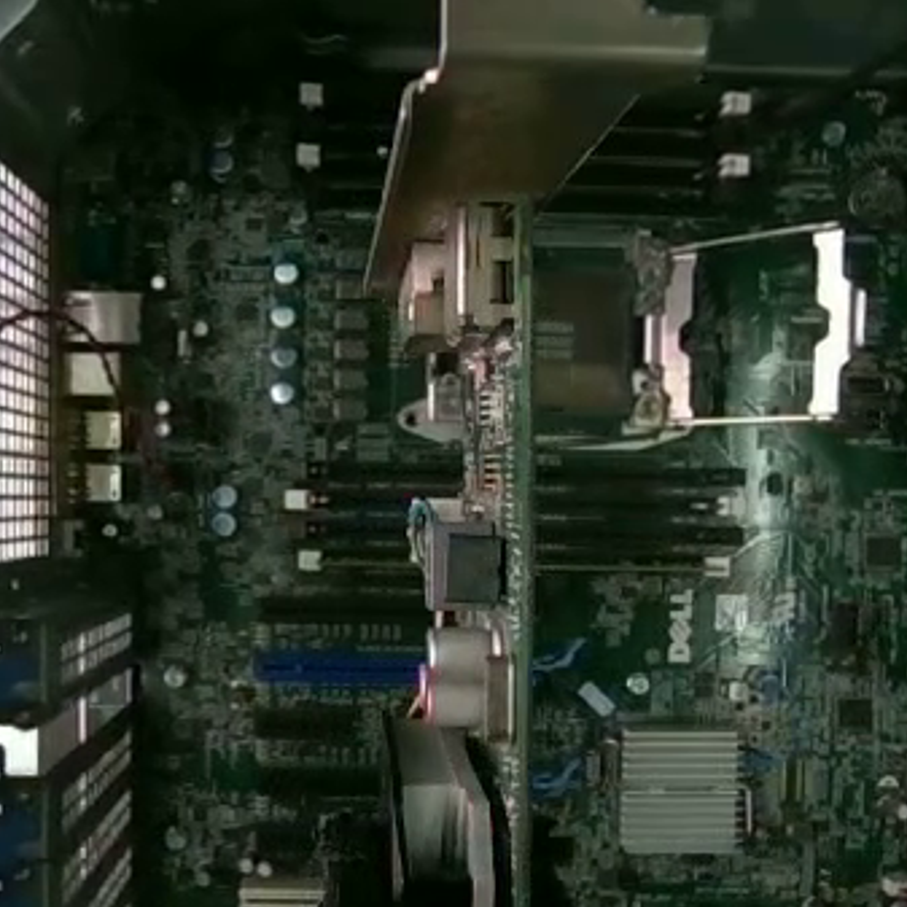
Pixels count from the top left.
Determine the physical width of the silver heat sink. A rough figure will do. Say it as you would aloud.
four centimetres
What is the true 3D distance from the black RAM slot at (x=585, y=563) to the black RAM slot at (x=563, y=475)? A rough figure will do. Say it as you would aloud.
three centimetres
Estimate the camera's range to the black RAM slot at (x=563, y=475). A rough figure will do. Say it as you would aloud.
thirty-seven centimetres
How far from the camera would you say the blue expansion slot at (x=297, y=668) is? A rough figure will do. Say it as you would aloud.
thirty-seven centimetres
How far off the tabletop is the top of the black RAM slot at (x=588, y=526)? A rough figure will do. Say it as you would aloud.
two centimetres
